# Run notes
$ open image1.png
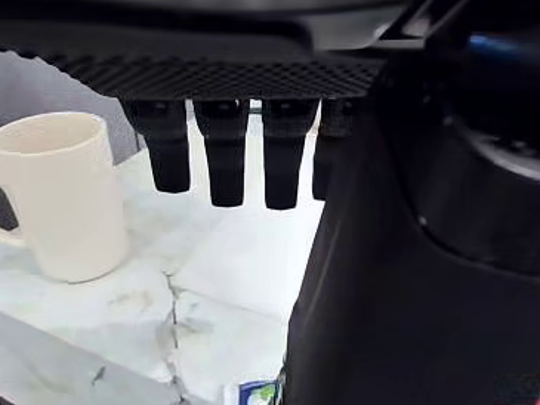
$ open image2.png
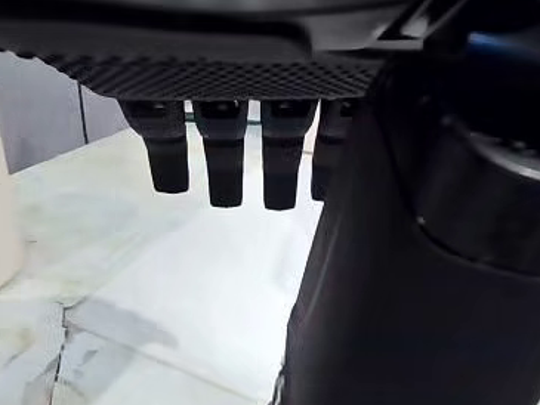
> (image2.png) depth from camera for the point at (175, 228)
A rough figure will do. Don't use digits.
Fifteen inches.
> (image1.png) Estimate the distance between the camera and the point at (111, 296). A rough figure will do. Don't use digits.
Fourteen inches.
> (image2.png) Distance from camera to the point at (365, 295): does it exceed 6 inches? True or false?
False.
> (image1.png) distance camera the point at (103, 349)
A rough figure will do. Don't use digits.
Twelve inches.
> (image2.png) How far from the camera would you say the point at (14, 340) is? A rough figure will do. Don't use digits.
Ten inches.
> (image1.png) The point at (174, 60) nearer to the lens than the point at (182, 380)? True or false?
True.
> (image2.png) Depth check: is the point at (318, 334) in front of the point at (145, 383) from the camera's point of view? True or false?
True.
